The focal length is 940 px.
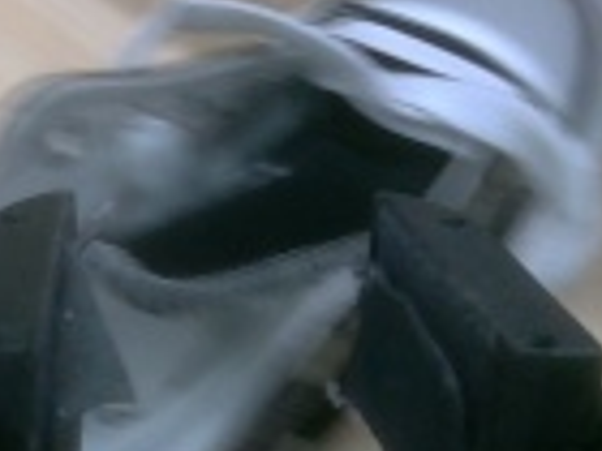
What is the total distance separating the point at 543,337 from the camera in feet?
0.26

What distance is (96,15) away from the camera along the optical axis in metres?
0.29

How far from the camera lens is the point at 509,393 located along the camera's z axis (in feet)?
0.25

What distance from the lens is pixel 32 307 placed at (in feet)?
0.25

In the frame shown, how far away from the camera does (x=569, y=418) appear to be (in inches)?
3.08
